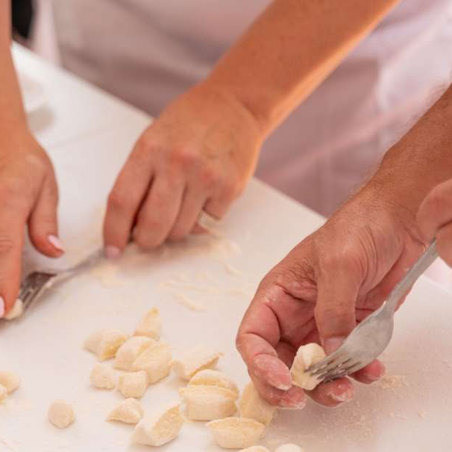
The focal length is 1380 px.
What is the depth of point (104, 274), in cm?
99.9
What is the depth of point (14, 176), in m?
1.016
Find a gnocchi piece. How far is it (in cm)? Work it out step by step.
Location: (208, 403)
Edges: (183, 399), (235, 405)
Size in the image = sqrt((235 - 183)**2 + (405 - 399)**2) = 52 px
Real size ~ 3.3 cm
Depth = focal length * real size / size in the image = 1380 * 3.3 / 52 = 87.6 cm
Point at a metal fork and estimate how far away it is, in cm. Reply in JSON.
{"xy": [382, 316], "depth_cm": 82.9}
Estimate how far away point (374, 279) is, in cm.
89.4
